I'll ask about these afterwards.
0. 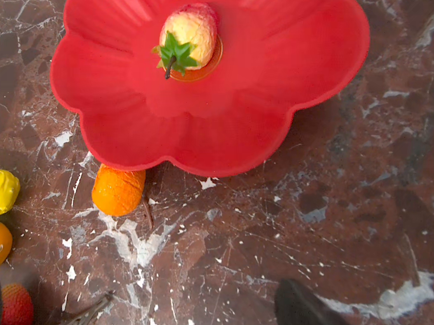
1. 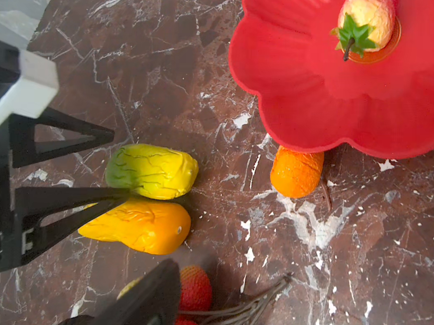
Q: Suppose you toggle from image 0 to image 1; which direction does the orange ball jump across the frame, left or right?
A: right
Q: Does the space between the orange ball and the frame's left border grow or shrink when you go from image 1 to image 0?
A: shrink
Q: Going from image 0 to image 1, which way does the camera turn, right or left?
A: left
